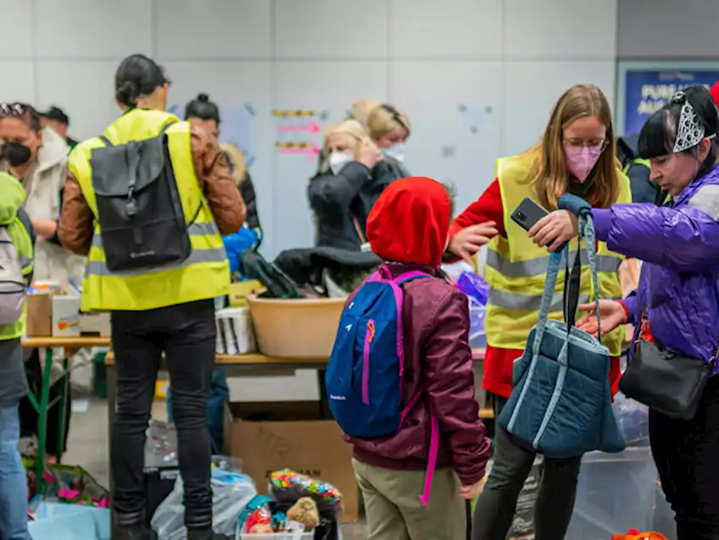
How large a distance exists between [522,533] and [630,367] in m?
1.21

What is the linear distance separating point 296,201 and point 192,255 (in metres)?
3.62

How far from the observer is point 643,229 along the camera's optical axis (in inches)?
77.9

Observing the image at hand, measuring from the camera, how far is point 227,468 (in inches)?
138

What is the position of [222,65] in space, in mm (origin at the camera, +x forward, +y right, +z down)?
(6420, -928, -1390)

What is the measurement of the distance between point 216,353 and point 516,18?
159 inches

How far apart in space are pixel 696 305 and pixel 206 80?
4891 mm

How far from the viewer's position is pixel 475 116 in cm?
659

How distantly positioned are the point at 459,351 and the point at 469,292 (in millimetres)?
1550

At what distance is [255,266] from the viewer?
347 centimetres

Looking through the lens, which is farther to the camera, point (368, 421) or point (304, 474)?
point (304, 474)

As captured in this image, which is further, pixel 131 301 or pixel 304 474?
pixel 304 474

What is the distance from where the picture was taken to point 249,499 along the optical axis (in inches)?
130

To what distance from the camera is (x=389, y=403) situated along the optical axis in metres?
2.13

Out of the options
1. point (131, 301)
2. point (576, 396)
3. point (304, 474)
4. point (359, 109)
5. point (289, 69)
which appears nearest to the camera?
point (576, 396)

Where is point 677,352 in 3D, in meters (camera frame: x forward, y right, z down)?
(2.11, 0.71, 0.18)

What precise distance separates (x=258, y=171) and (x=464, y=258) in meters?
4.32

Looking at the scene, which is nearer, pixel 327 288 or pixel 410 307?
pixel 410 307

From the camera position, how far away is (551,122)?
2.46 m

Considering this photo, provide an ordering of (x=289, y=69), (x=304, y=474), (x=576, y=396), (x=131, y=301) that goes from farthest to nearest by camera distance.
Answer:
(x=289, y=69) → (x=304, y=474) → (x=131, y=301) → (x=576, y=396)

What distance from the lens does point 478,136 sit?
6620 mm

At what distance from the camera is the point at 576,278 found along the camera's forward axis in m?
2.06

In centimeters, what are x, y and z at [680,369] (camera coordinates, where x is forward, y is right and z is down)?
(207, 71, 22)
